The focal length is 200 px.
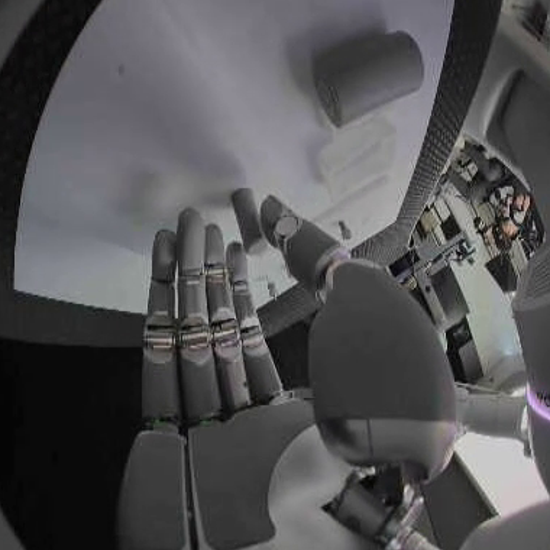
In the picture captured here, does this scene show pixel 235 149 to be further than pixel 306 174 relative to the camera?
No

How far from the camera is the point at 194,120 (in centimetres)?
8.5

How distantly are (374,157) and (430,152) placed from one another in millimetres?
124

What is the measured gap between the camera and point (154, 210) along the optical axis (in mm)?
114

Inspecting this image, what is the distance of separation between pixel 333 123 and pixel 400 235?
440 millimetres

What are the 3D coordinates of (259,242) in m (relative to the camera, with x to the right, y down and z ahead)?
(-0.009, -0.016, 0.120)

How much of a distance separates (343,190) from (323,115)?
8.2 cm

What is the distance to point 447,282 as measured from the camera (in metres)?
1.011

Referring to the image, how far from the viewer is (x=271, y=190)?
155mm

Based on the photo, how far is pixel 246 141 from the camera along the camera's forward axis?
11.0cm

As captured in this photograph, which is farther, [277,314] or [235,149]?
[277,314]

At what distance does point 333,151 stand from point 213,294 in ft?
0.416

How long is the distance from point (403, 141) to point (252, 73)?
0.165 meters

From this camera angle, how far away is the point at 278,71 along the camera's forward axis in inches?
3.29

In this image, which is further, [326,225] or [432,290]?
[432,290]

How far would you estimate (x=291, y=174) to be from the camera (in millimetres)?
150

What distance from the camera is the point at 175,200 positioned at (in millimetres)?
117

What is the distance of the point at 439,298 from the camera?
101.1cm

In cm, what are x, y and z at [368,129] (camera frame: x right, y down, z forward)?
(7.1, -9.2, 12.5)

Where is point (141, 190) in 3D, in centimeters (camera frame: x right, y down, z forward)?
(-8.0, -4.1, 9.7)

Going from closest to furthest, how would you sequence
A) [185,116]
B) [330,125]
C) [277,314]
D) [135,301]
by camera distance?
1. [185,116]
2. [330,125]
3. [135,301]
4. [277,314]

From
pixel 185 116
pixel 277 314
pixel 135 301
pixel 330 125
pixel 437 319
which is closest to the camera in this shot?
pixel 185 116
